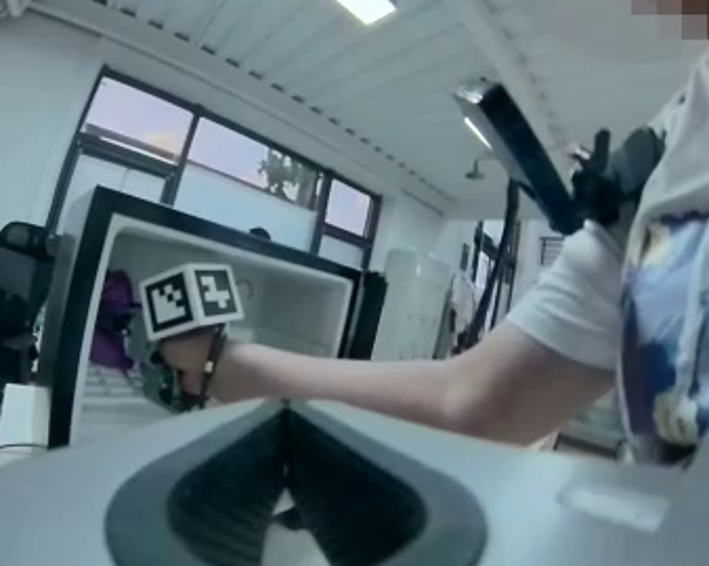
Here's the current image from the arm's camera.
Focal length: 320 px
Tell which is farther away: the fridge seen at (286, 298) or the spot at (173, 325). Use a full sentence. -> Of the two, the fridge seen at (286, 298) and the spot at (173, 325), the farther is the fridge seen at (286, 298).
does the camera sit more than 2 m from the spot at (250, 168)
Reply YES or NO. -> YES.
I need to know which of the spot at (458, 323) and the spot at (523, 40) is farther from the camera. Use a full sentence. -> Ranking the spot at (458, 323) and the spot at (523, 40) by depth, the farther comes out as the spot at (458, 323).
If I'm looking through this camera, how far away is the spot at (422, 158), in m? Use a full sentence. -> The distance between the lens and the spot at (422, 158) is 3.29 m.
